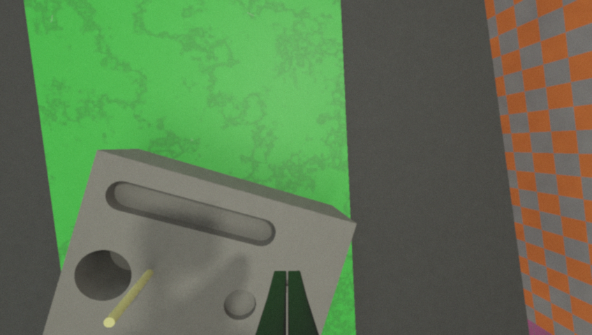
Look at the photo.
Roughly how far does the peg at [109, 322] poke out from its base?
6.1 cm
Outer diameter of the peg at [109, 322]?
0.6 cm
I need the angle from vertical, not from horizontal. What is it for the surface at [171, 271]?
90 deg
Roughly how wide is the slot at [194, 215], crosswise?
2.2 cm
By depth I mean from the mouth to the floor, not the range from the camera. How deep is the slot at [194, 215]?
1.4 cm
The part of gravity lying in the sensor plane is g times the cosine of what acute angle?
80 deg
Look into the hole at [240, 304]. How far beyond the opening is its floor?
0.6 cm
